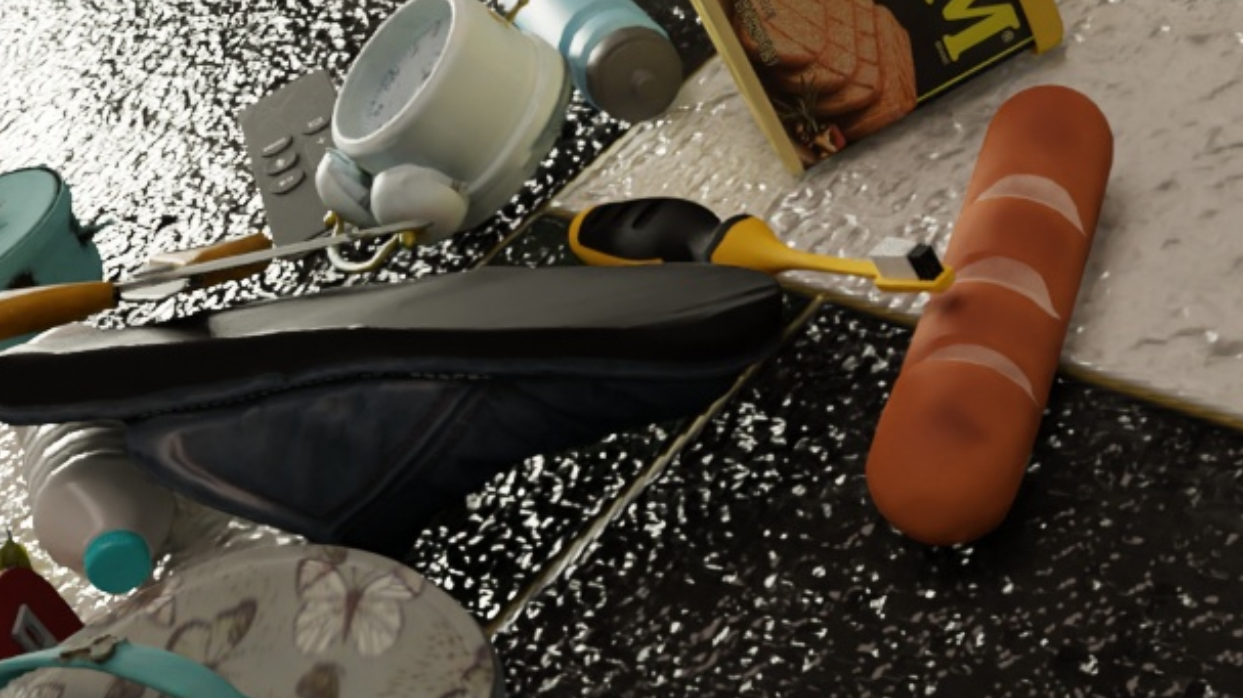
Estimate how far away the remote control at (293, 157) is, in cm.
79.0
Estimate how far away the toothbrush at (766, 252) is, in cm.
56.8
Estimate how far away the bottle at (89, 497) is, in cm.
63.0
